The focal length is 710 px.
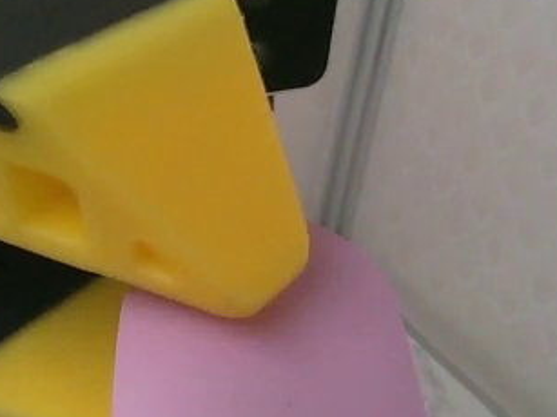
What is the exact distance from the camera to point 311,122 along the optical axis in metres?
0.844

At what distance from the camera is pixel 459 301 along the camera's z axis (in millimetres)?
737

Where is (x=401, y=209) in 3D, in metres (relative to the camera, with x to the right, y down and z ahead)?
(0.141, 0.001, 0.813)

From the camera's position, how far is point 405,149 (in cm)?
79.8

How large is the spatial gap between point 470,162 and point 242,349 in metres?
0.646

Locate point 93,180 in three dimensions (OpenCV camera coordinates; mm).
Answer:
(-18, -3, 69)

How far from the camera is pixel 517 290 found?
667 millimetres

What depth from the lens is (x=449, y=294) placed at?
0.754 metres

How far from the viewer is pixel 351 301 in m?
0.105

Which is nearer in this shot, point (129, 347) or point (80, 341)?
point (129, 347)

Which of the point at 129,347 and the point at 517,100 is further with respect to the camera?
the point at 517,100

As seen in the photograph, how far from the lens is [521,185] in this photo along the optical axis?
2.140ft

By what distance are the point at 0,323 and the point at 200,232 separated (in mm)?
70

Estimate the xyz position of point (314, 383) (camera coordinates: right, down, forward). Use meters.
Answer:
(0.005, 0.023, 0.094)

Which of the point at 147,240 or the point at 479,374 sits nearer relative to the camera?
the point at 147,240

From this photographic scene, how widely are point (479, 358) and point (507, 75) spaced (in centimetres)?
28.2

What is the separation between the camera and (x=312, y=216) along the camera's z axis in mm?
908

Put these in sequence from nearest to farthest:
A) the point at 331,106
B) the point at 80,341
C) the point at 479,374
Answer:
the point at 80,341 < the point at 479,374 < the point at 331,106

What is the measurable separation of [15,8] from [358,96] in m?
0.776

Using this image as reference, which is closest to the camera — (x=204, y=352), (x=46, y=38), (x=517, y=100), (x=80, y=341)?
(x=46, y=38)

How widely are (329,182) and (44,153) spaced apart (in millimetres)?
824

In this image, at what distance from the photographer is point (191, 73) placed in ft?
0.239

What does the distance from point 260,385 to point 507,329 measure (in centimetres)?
63.8
